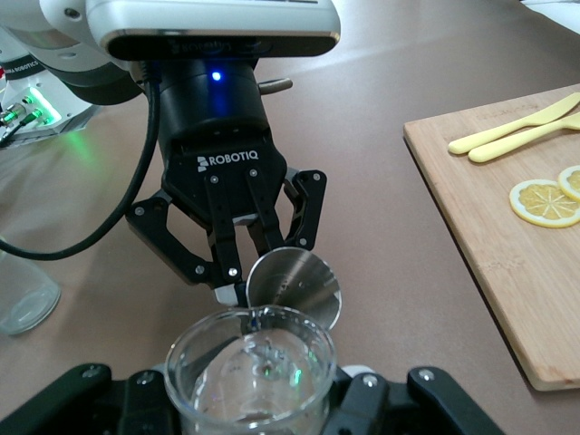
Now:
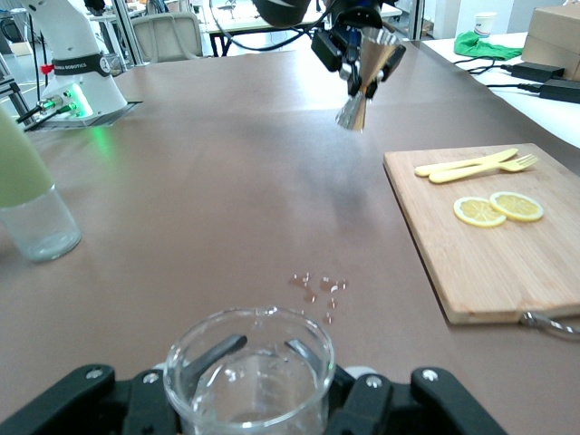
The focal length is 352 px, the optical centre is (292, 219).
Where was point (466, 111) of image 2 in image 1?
[498, 43]
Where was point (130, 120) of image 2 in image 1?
[106, 117]
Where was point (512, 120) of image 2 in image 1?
[562, 45]
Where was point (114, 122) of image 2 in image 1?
[88, 123]
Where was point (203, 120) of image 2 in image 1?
hidden
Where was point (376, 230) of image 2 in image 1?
[410, 242]
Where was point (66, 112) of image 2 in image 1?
[33, 121]
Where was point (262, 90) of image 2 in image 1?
hidden
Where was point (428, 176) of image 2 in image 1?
[467, 153]
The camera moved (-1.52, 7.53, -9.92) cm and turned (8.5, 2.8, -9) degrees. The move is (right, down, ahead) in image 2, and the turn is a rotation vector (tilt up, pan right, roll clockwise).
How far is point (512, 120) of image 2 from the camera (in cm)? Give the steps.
In image 1: (562, 45)
Lens distortion: small
With the camera's turn undone = (562, 45) rotated by (-8.5, -2.8, 9) degrees = (541, 149)
Parallax in x = 541 - 512 = 29 px
Pixels from centre = 541 - 292 = 249 px
Depth = (focal length * move right - pixels from centre * move ahead) / parallax = (352 * (-1.52) - 249 * (-9.92)) / 29 = (-535.04 - (-2470.08)) / 29 = 1935.04 / 29 = 66.7 cm
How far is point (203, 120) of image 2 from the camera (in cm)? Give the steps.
In image 1: hidden, so can't triangulate
Depth by eye ≈ 83.4 cm
